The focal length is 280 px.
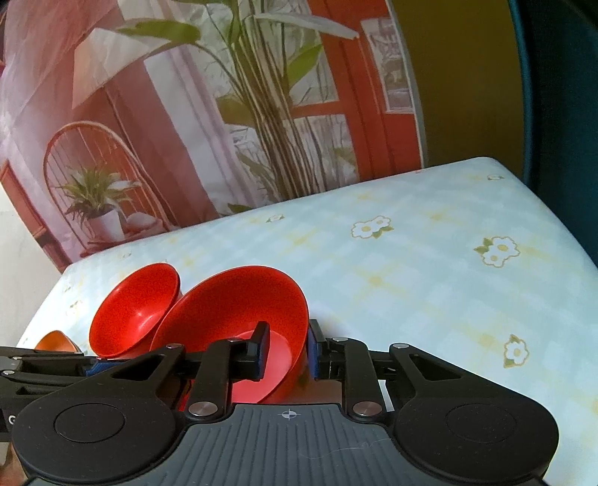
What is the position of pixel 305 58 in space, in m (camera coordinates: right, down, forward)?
(0.029, -0.287, 0.322)

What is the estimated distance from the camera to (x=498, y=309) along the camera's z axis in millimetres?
165

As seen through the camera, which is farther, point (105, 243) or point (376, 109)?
point (105, 243)

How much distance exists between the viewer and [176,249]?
1.376 feet

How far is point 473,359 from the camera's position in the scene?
148mm

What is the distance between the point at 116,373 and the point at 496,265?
10.47 inches

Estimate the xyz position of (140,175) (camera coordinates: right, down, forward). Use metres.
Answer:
(-0.304, -0.178, 0.511)

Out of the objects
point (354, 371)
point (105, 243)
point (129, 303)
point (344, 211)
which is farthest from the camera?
point (105, 243)

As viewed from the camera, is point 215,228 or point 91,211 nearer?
point 215,228

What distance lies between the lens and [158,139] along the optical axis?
0.45m

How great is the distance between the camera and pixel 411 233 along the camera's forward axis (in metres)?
0.27

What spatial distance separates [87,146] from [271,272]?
22.92 inches

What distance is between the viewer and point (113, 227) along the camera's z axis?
2.036 ft

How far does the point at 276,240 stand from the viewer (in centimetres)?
33.9

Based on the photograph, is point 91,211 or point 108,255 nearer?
point 108,255

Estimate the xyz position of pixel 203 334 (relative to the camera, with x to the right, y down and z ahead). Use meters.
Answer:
(-0.062, 0.055, 0.198)

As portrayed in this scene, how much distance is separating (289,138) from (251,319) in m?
0.32

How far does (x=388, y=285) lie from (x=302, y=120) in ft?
0.95

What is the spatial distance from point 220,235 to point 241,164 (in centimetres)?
14.6

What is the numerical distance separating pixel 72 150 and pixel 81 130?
0.238 feet

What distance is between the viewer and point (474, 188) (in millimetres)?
284

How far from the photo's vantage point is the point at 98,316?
0.25 m

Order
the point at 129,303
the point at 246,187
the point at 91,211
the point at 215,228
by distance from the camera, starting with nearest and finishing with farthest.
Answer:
the point at 129,303 < the point at 215,228 < the point at 246,187 < the point at 91,211
